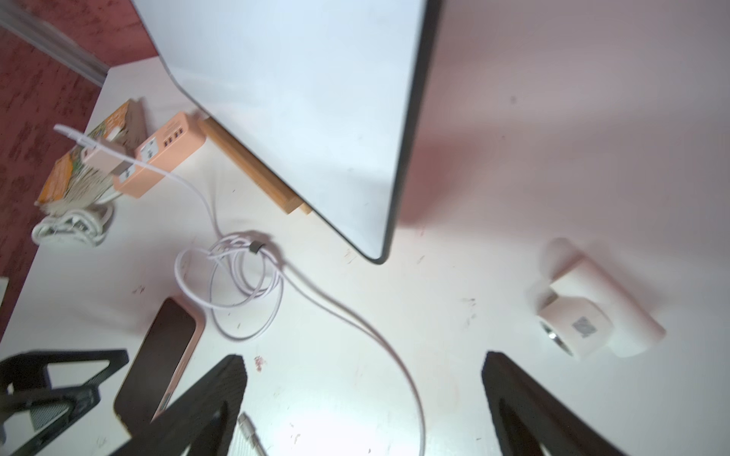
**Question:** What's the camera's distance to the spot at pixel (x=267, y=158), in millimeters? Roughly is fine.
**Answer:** 275 mm.

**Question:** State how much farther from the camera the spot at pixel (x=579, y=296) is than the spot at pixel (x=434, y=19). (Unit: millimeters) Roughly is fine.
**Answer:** 109 mm.

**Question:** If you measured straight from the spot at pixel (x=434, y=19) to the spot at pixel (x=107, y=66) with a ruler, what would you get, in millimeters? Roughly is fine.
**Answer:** 860 mm.

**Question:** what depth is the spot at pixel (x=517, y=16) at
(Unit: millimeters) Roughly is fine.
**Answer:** 300 mm.

